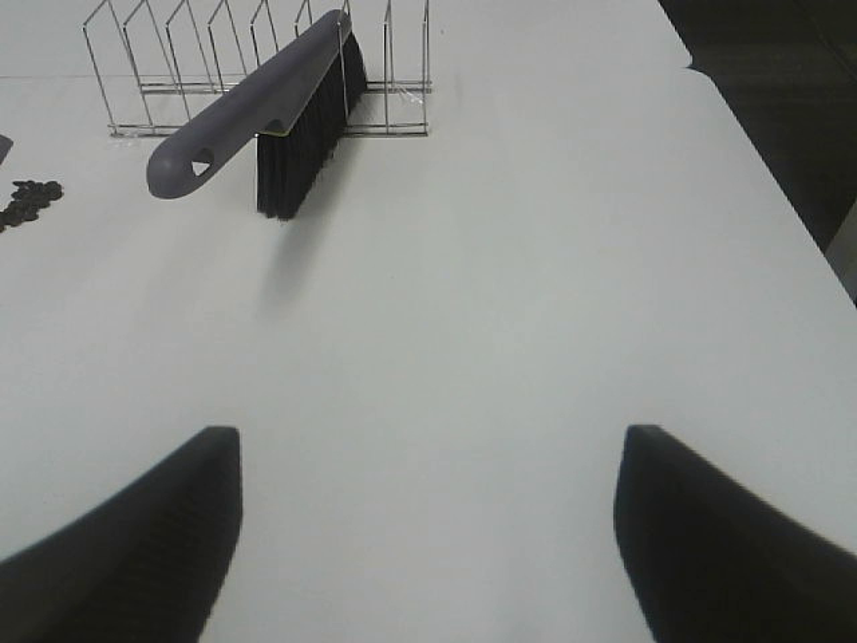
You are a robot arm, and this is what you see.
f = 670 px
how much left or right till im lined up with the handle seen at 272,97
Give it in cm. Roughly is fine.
10 left
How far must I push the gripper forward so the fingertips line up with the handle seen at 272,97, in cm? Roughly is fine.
39
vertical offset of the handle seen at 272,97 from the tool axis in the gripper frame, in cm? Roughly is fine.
4 up
